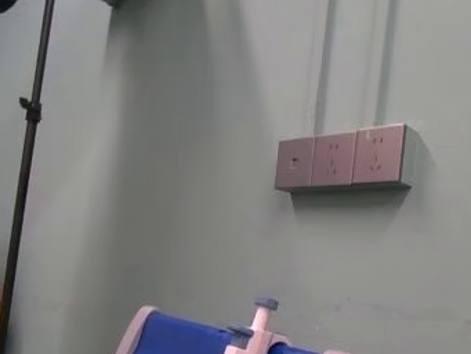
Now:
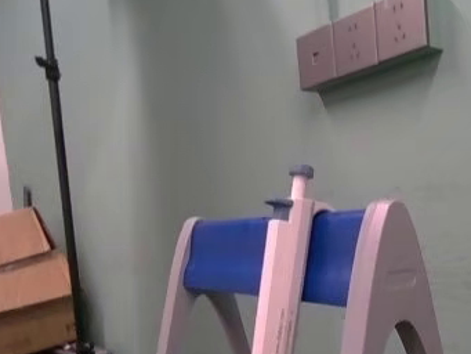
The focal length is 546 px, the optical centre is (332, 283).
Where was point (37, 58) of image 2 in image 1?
[22, 99]
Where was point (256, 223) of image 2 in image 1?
[212, 334]
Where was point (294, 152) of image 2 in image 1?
[256, 242]
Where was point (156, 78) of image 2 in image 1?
[135, 137]
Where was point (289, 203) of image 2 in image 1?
[249, 333]
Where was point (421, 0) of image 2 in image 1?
[400, 141]
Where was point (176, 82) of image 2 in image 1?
[154, 146]
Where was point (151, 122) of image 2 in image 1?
[120, 176]
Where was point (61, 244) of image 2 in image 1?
out of view
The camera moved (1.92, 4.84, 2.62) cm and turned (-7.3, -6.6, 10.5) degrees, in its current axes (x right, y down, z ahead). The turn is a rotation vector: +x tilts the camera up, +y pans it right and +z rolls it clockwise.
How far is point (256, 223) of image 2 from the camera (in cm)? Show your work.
Match in image 1: (212, 334)
Lens distortion: small
Corrected for the turn = (212, 334) rotated by (7.3, 6.6, -10.5) degrees = (282, 279)
Parallax in y = 279 - 223 = 56 px
Pixels from centre = 279 - 283 = -4 px
Depth = (focal length * move down - pixels from centre * move ahead) / parallax = (546 * 4.84 - (-4) * 2.62) / 56 = (2642.64 - (-10.48)) / 56 = 2653.12 / 56 = 47.4 cm
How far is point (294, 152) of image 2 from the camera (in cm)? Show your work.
Match in image 1: (256, 242)
Lens distortion: small
Corrected for the turn = (256, 242) rotated by (7.3, 6.6, -10.5) degrees = (306, 181)
Parallax in y = 181 - 152 = 29 px
Pixels from centre = 181 - 283 = -102 px
Depth = (focal length * move down - pixels from centre * move ahead) / parallax = (546 * 4.84 - (-102) * 2.62) / 29 = (2642.64 - (-267.24)) / 29 = 2909.88 / 29 = 100.3 cm
